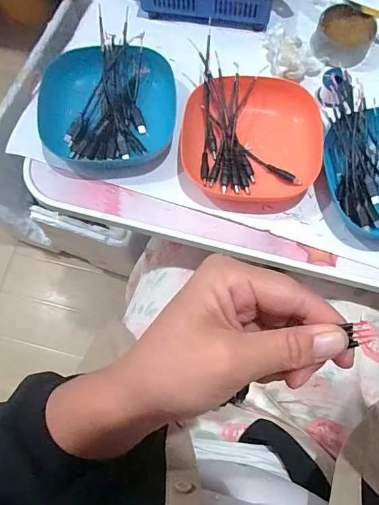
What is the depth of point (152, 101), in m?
0.40
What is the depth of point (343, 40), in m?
0.44
